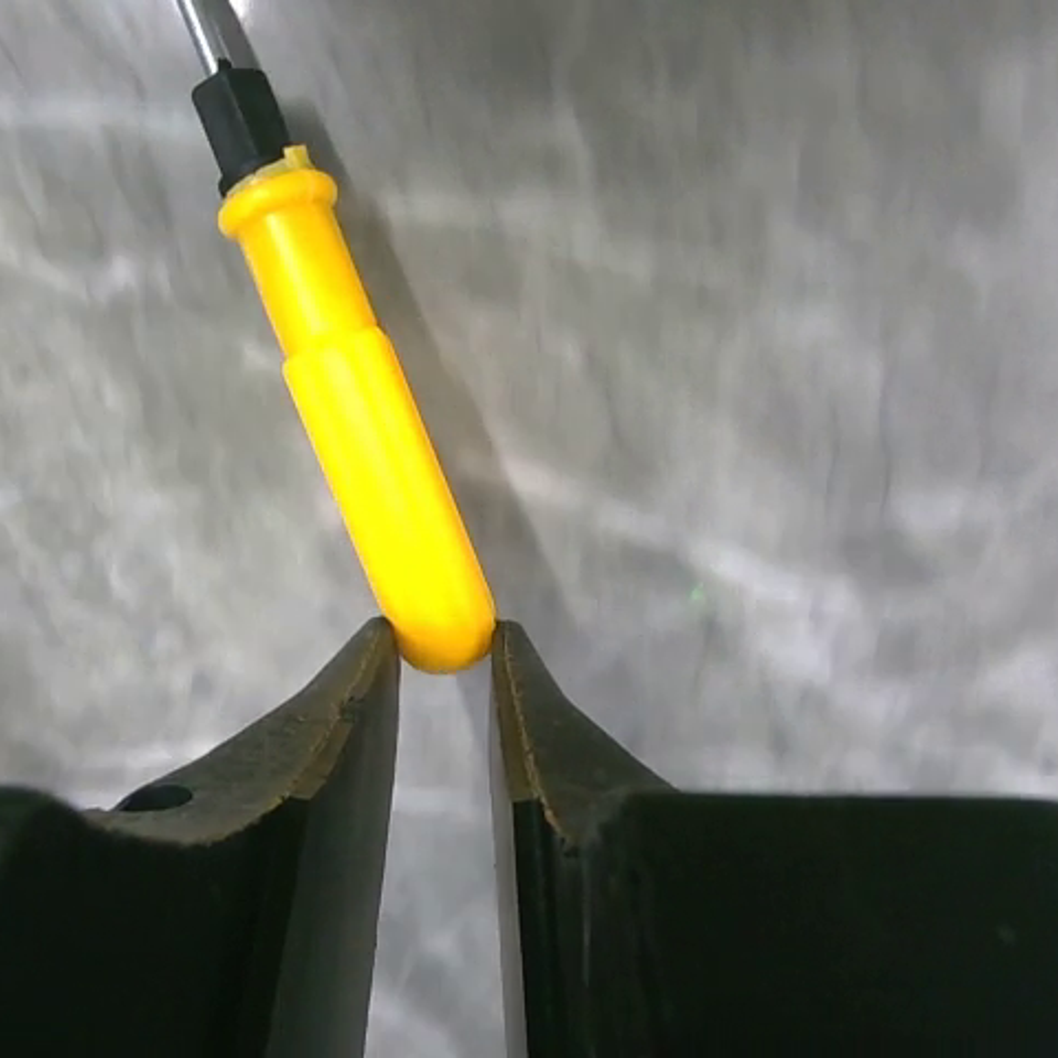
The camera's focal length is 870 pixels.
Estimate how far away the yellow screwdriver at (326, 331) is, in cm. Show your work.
True size ≈ 1.5 cm
Edge pixels: (282, 348), (373, 314)
Apparent size = √((373 − 282)² + (348 − 314)²) = 97 px
Depth = focal length × true size / apparent size = 870 × 1.5 / 97 = 13.5 cm
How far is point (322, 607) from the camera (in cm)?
17.7
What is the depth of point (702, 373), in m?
0.154
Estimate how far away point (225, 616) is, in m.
0.179
